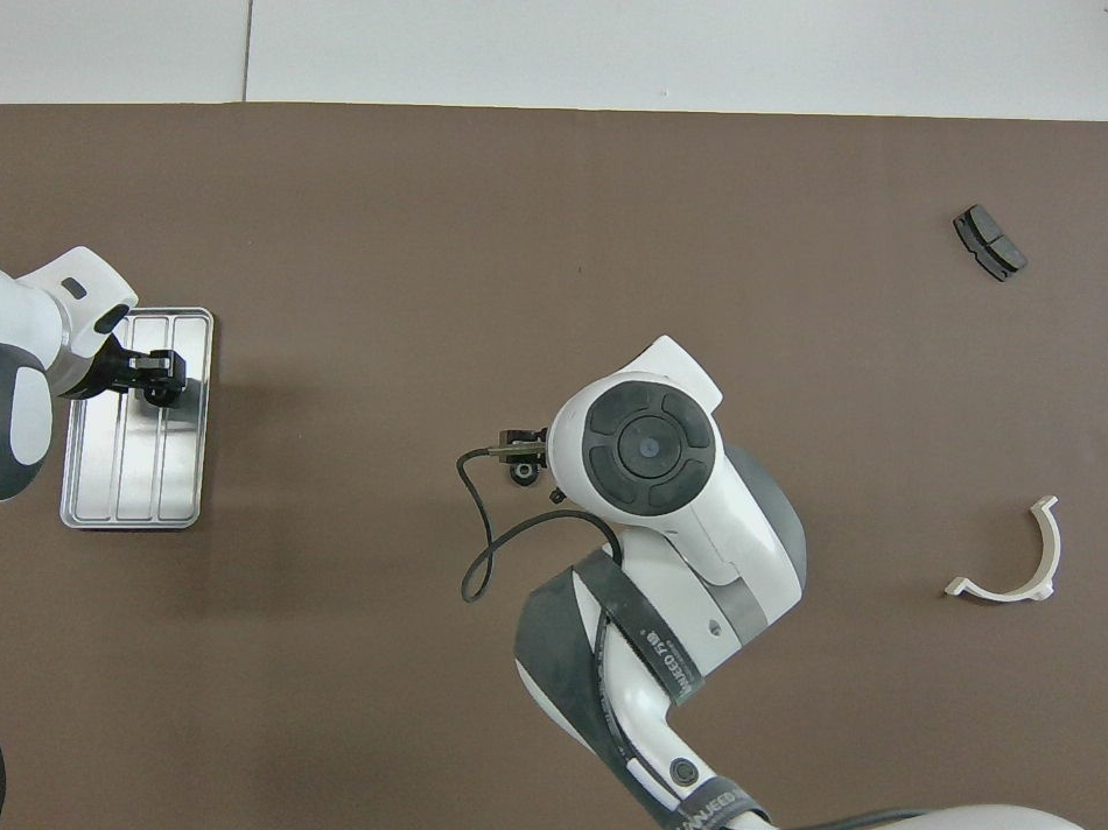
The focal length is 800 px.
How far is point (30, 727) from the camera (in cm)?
81.9
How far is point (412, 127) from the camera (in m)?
0.926
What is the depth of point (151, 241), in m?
0.900
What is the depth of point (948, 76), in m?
0.943
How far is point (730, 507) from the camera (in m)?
0.429
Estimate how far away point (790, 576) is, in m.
0.452
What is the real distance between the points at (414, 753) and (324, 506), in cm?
27.5
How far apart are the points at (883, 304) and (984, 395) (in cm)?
15.0
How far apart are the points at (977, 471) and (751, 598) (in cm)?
55.6
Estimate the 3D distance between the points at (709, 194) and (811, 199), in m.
0.118
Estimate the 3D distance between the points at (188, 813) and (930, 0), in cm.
123.1
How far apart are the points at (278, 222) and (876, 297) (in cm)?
67.9
